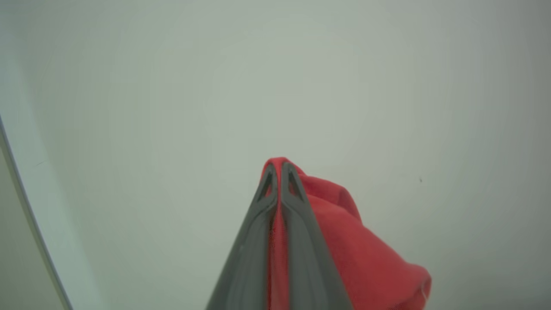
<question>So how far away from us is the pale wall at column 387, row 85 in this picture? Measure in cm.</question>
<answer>That's 40.7cm.</answer>
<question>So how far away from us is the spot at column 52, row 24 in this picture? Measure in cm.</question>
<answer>That's 50.5cm.</answer>
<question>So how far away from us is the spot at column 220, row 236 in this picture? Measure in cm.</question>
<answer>That's 53.7cm.</answer>
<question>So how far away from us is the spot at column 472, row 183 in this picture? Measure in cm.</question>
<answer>That's 40.3cm.</answer>
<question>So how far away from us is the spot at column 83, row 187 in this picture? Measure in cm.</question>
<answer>That's 59.4cm.</answer>
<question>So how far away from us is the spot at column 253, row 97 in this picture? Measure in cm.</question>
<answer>That's 46.2cm.</answer>
